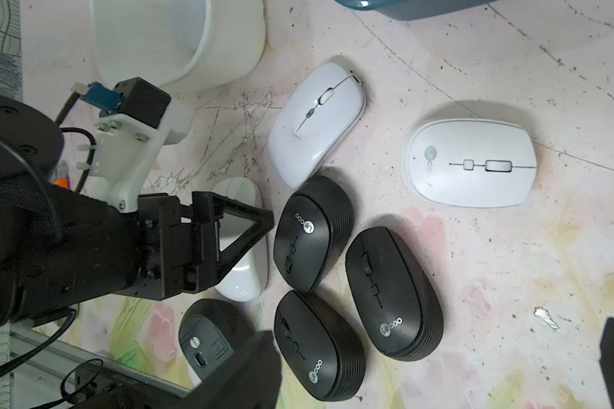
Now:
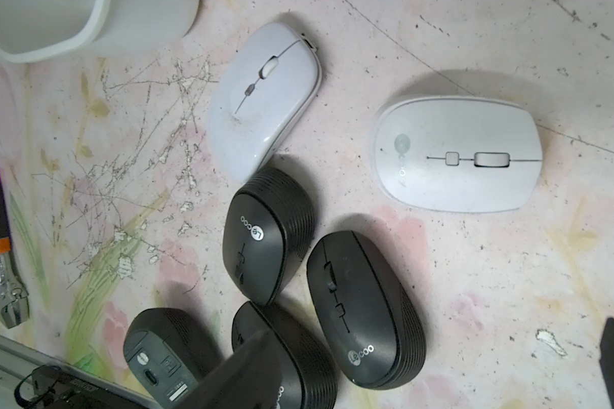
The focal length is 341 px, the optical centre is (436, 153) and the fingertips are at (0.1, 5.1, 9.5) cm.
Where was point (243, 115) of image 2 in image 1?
[303, 132]
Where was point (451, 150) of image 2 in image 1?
[467, 158]
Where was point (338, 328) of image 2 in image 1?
[372, 305]
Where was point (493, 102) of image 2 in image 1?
[500, 123]
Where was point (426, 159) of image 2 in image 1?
[449, 165]
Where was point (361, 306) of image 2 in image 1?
[392, 285]
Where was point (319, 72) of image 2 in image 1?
[364, 100]
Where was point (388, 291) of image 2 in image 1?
[414, 274]
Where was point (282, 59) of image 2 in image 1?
[337, 90]
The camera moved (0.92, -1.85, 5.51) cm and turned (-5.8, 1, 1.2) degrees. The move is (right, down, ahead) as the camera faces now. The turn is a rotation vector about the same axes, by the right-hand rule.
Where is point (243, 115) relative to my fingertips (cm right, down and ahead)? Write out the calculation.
Same point in image 1: (303, 132)
Lens distortion: small
Without the rotation = (303, 132) rotated by (5.8, -1, -1.2) degrees = (294, 100)
Shift in x = 294 - 243 = 51 px
Pixels from centre = 294 - 436 = -142 px
Depth = (focal length * move right - pixels from centre * move ahead) / shift = (341 * 0.92 - (-142) * 5.51) / 51 = (313.72 - (-782.42)) / 51 = 1096.14 / 51 = 21.5 cm
Right of the camera = (x - centre x) * depth / focal length = (243 - 436) * 21.5 / 341 = -12.2 cm
Down from the camera = (y - centre y) * depth / focal length = (115 - 153) * 21.5 / 341 = -2.4 cm
Offset = (right, down, depth) - fingertips = (-12.2, -2.4, 21.5) - (0.1, 5.1, 9.5) = (-12.3, -7.5, 12.0) cm
If I closed now, would that point be between the fingertips? no
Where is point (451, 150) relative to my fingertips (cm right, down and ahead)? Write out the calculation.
Same point in image 1: (467, 158)
Lens distortion: small
Without the rotation = (467, 158) rotated by (5.8, -1, -1.2) degrees = (461, 123)
Shift in y = 123 - 150 = -27 px
Pixels from centre = 123 - 153 = -30 px
Depth = (focal length * move down - pixels from centre * move ahead) / shift = (341 * (-1.85) - (-30) * 5.51) / (-27) = (-630.85 - (-165.3)) / (-27) = -465.55 / (-27) = 17.2 cm
Right of the camera = (x - centre x) * depth / focal length = (451 - 436) * 17.2 / 341 = 0.8 cm
Down from the camera = (y - centre y) * depth / focal length = (150 - 153) * 17.2 / 341 = -0.2 cm
Offset = (right, down, depth) - fingertips = (0.8, -0.2, 17.2) - (0.1, 5.1, 9.5) = (0.7, -5.3, 7.7) cm
If I closed now, would that point be between the fingertips? no
